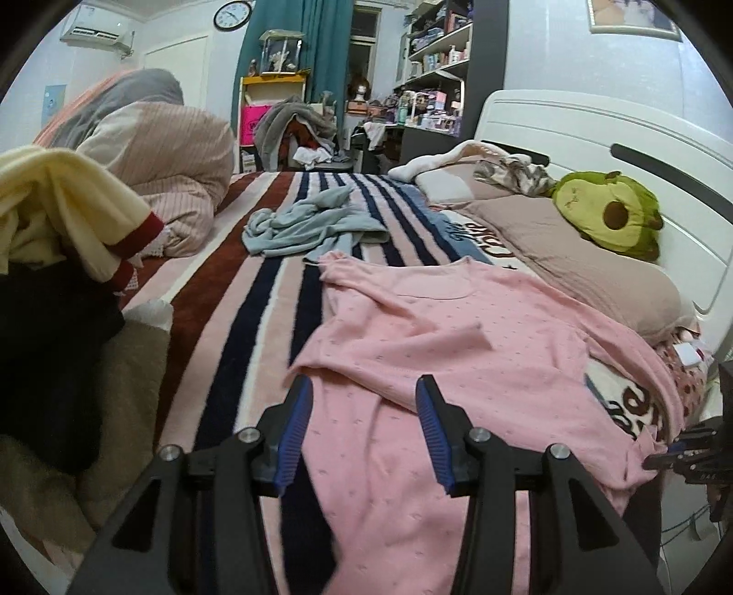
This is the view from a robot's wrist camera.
Operator: From this vantage point, how far off is point (386, 98)? A rough figure will do. Write numbers in words.
Robot: two hundred twenty-nine centimetres
Operator: Guess how far point (295, 343) is from the lens. A rough figure will do. Write numbers in words.
Robot: twenty-nine centimetres
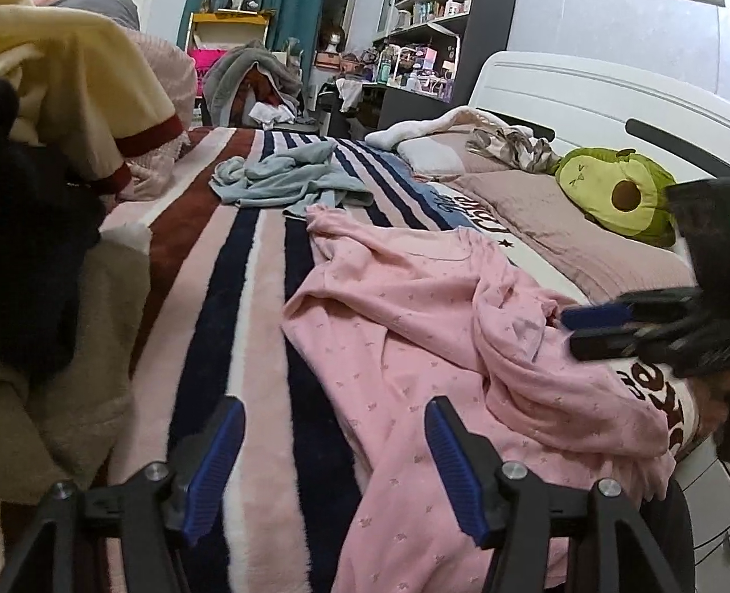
Operator: From this vantage point, how far off is point (415, 93)? A rough figure will do. Write numbers in words.
Robot: one hundred forty-two centimetres
Operator: Guess how far point (335, 481) is from the lens. A rough figure will do. Write numbers in words.
Robot: seventeen centimetres
